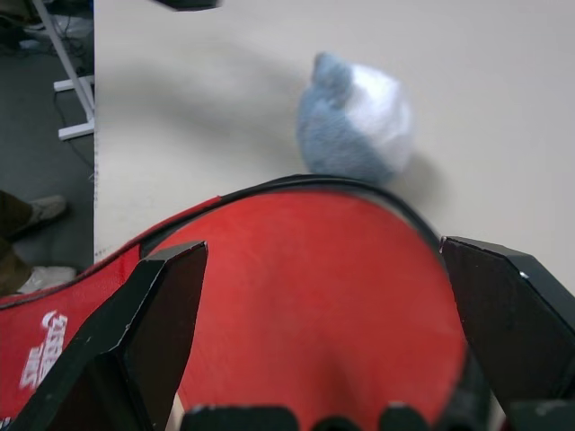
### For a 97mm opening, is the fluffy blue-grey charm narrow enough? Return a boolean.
true

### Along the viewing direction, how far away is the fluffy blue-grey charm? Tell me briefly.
Close to 206mm.

